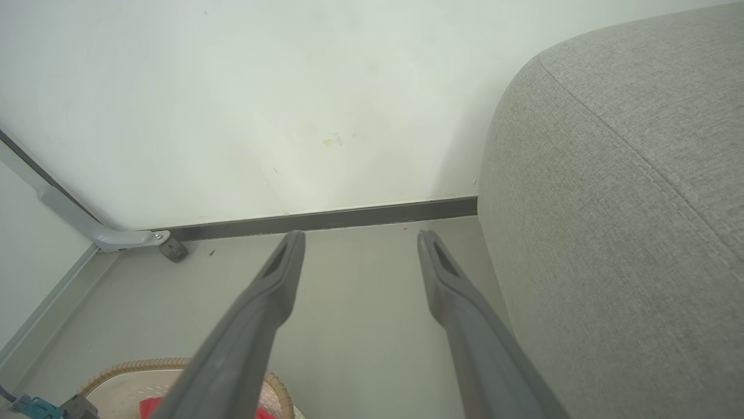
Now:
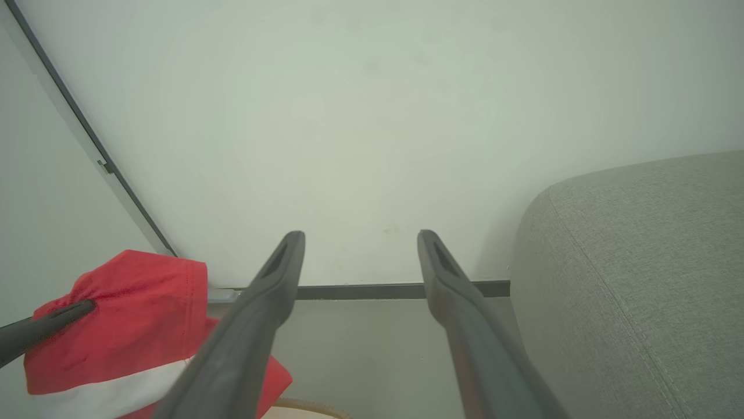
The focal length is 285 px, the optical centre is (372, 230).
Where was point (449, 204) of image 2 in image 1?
[403, 96]
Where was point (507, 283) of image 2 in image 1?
[474, 199]
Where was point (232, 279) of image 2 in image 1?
[147, 220]
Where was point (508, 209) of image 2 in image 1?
[479, 100]
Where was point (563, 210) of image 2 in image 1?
[563, 71]
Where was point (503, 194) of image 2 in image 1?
[472, 78]
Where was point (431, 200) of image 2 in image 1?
[380, 91]
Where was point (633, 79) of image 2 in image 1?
out of view
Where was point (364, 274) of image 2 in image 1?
[306, 201]
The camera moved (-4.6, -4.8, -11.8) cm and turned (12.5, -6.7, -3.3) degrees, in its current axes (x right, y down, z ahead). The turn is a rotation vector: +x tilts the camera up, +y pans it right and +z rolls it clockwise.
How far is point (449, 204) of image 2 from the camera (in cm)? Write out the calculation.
Match in image 1: (403, 96)
Lens distortion: small
Without the rotation = (403, 96) rotated by (-12.5, 6.7, 3.3) degrees = (439, 167)
Parallax in y = 167 - 204 = -37 px
Pixels from centre = 167 - 230 = -63 px
Depth = (focal length * move down - pixels from centre * move ahead) / parallax = (285 * (-4.8) - (-63) * (-11.8)) / (-37) = (-1368 - 743.4) / (-37) = -2111.4 / (-37) = 57.1 cm
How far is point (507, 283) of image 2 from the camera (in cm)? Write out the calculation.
Match in image 1: (474, 199)
Lens distortion: small
Without the rotation = (474, 199) rotated by (-12.5, 6.7, 3.3) degrees = (514, 269)
Parallax in y = 269 - 283 = -14 px
Pixels from centre = 269 - 230 = 39 px
Depth = (focal length * move down - pixels from centre * move ahead) / parallax = (285 * (-4.8) - 39 * (-11.8)) / (-14) = (-1368 - (-460.2)) / (-14) = -907.8 / (-14) = 64.8 cm
